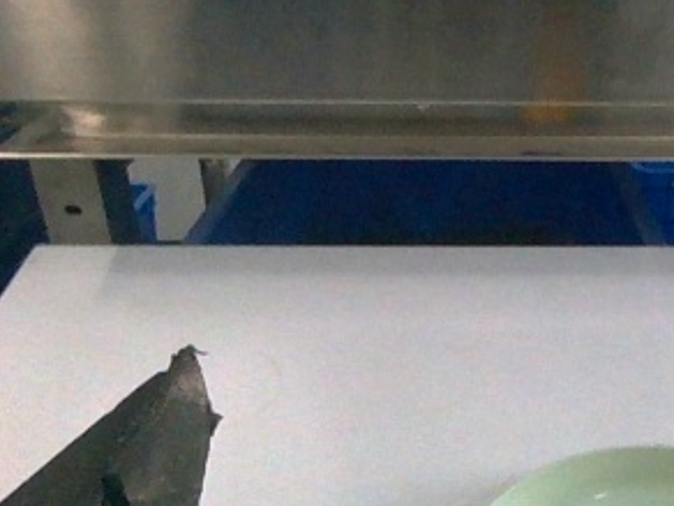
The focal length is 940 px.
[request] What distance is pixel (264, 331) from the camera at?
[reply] approximately 52.1 cm
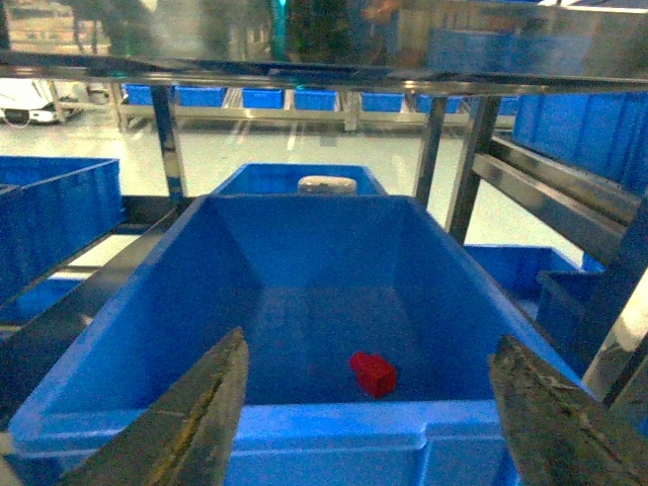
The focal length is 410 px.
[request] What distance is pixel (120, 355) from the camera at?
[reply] approximately 32.9 cm
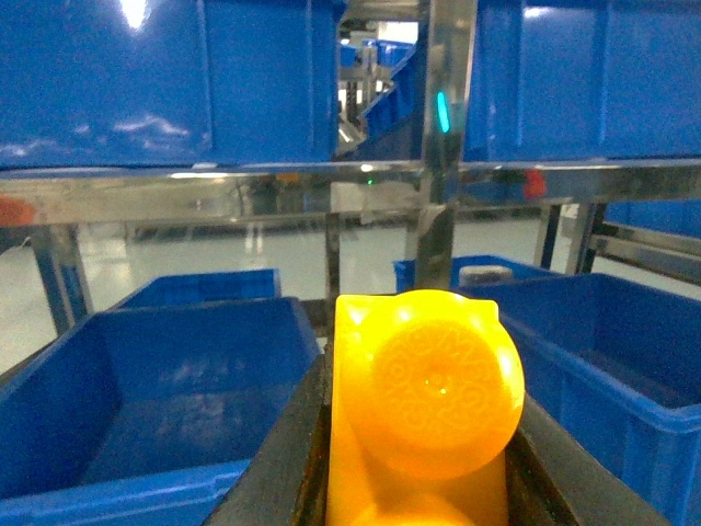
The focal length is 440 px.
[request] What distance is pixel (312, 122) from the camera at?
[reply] approximately 46.8 cm
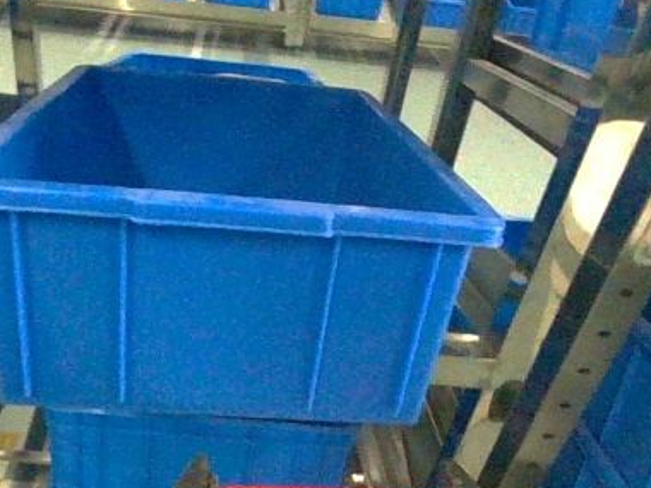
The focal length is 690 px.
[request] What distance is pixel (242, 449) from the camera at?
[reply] approximately 90.5 cm
